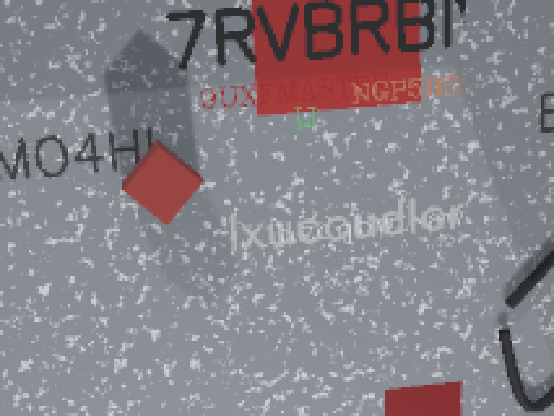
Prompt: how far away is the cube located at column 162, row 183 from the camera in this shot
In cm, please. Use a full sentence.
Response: The camera sees the cube located at column 162, row 183 at a depth of 25.5 cm.

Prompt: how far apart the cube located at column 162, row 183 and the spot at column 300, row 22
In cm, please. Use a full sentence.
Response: A string stretched from the cube located at column 162, row 183 to the spot at column 300, row 22 would measure 8.4 cm.

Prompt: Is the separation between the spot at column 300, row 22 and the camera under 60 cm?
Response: yes

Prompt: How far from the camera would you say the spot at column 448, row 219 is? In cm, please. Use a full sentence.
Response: In this image, the depth of the spot at column 448, row 219 is roughly 30.4 cm.

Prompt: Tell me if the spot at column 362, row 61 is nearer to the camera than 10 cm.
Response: no

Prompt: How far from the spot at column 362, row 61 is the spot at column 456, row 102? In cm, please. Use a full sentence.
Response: As the crow flies, the spot at column 456, row 102 to the spot at column 362, row 61 is 4.3 cm.

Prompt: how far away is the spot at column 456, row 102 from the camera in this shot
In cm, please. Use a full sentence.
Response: From where the picture was taken, the spot at column 456, row 102 is about 29.5 cm away.

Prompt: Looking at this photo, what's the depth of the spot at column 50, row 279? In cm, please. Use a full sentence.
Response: The camera sees the spot at column 50, row 279 at a depth of 27.5 cm.

